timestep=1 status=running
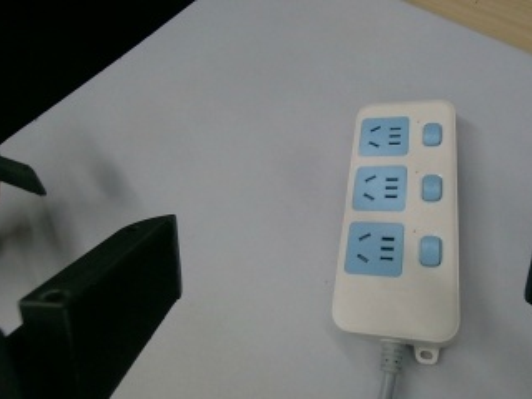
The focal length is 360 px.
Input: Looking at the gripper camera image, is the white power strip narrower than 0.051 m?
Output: No
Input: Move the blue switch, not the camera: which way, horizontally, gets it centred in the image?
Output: Left
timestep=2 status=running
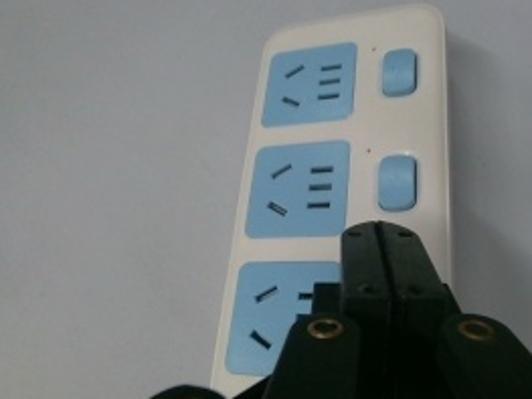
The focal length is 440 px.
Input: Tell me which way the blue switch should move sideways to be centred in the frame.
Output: Left
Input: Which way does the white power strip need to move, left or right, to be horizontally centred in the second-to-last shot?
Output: Left
